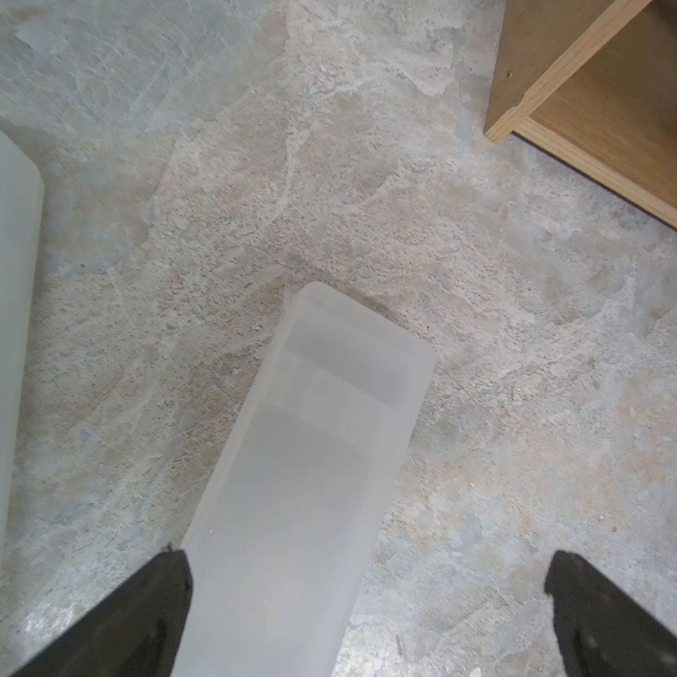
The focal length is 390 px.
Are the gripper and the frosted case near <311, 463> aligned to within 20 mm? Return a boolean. false
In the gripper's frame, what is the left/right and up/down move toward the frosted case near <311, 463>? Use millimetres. left: 24 and down: 21
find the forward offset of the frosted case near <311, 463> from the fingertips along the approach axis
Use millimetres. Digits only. 53
